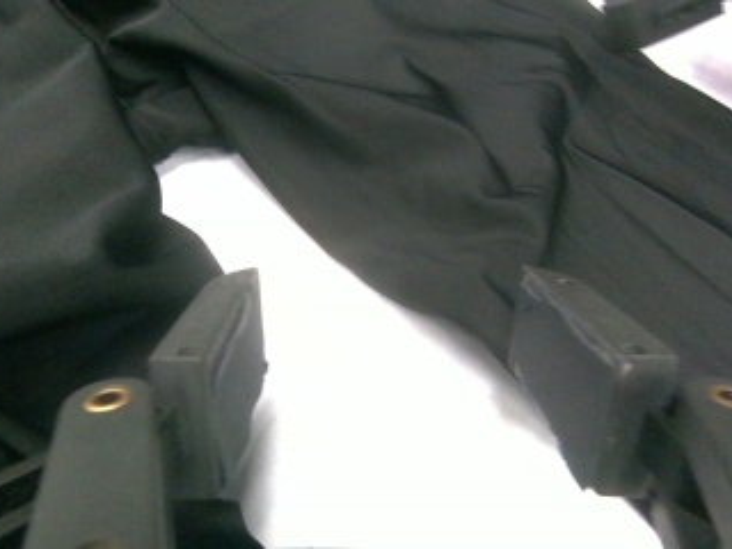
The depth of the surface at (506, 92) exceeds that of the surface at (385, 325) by 6.1 cm.
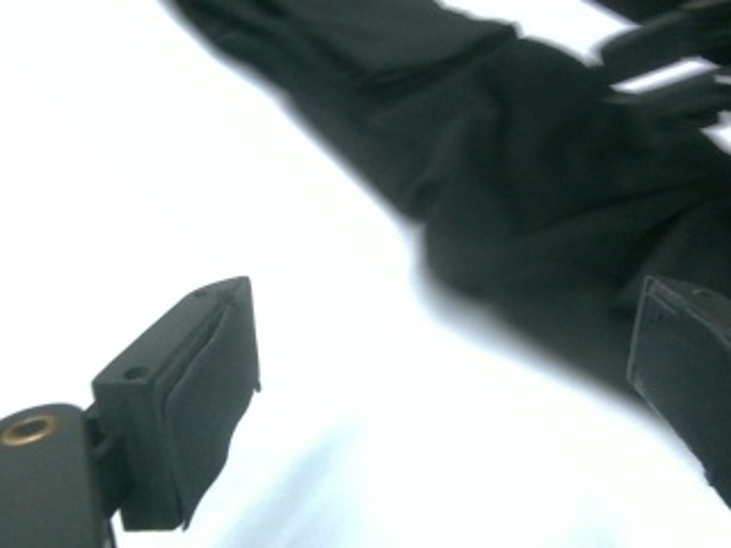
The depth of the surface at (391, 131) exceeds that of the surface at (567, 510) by 9.1 cm.
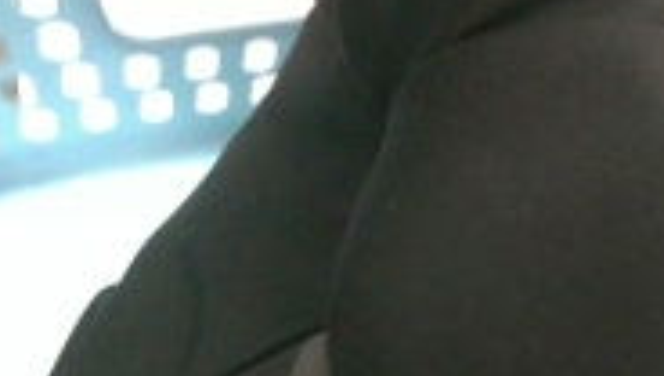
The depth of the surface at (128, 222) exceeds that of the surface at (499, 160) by 16.3 cm.
